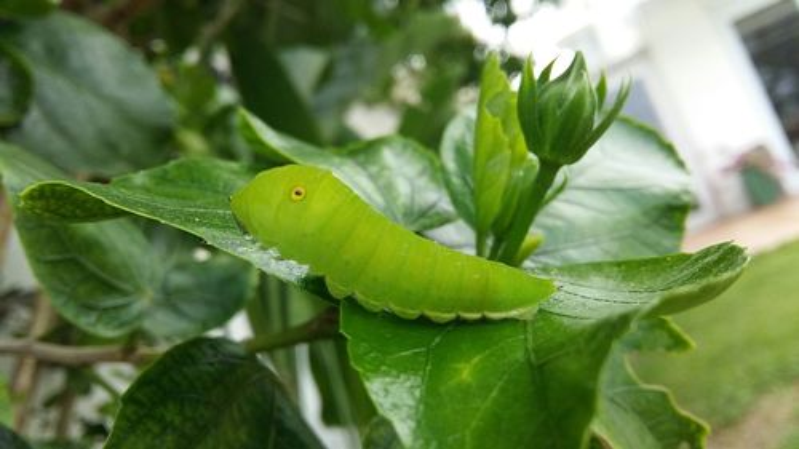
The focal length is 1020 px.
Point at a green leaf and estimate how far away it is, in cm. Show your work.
Pixel: (524, 353)
Endpoints: (377, 408), (745, 261)
Size in pixels = √((745 - 377)² + (408 - 261)²) = 396 px
Real size ≈ 5.0 cm
Depth = focal length · real size / size in pixels = 1020 · 5.0 / 396 = 12.9 cm
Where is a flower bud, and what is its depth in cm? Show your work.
Pixel: (564, 112)
Endpoints: (528, 146), (603, 77)
Size in pixels = √((603 - 528)² + (146 - 77)²) = 102 px
Real size ≈ 1.5 cm
Depth = focal length · real size / size in pixels = 1020 · 1.5 / 102 = 15.0 cm
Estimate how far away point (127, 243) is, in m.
0.216
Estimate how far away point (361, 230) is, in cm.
13.6
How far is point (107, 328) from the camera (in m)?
0.213
